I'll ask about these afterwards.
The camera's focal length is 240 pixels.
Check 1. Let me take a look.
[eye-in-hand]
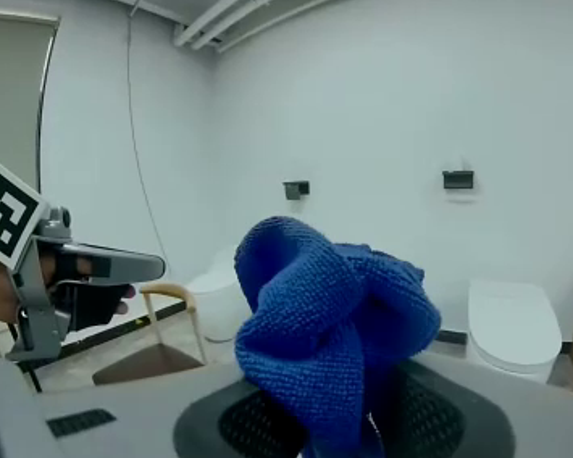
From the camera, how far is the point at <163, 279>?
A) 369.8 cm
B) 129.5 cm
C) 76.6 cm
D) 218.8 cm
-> D
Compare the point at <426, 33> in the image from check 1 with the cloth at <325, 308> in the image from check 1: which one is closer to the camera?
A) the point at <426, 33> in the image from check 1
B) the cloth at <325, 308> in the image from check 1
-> B
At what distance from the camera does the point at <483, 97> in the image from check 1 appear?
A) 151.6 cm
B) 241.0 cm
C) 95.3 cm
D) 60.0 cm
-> C
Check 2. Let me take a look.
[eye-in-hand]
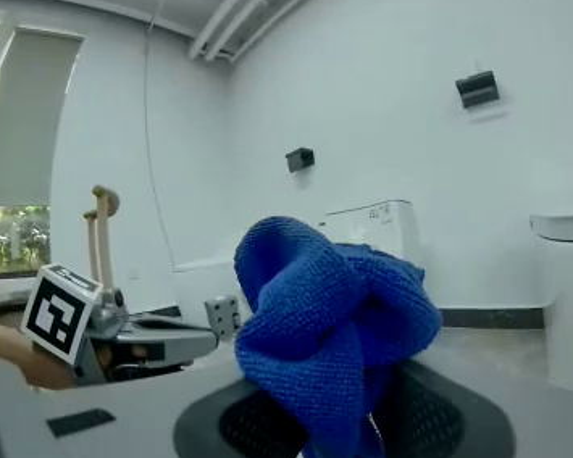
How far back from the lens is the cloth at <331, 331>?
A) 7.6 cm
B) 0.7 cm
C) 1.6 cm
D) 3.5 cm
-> A
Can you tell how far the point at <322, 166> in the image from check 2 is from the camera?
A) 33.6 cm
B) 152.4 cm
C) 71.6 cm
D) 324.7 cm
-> B
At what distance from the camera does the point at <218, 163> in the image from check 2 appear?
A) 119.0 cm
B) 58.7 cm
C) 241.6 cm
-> C
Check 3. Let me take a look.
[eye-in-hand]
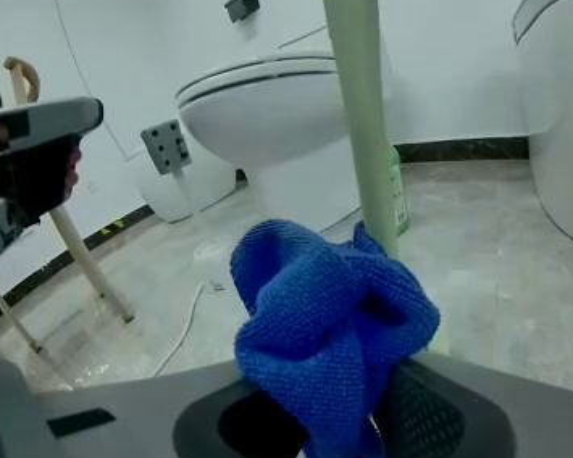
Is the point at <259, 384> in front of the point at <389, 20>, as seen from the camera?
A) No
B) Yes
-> B
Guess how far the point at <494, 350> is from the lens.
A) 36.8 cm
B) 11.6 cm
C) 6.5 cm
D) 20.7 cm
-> D
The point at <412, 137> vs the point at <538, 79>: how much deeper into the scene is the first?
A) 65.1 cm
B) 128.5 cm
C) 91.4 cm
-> A
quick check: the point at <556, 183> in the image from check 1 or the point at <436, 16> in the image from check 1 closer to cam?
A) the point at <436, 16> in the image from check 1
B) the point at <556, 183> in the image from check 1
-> B
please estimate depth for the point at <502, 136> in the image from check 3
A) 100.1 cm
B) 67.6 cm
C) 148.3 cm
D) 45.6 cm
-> B
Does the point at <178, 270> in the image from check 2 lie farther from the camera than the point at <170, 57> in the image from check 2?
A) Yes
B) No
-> B
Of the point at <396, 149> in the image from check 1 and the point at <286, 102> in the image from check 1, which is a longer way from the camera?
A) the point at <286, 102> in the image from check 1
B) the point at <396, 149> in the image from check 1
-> A
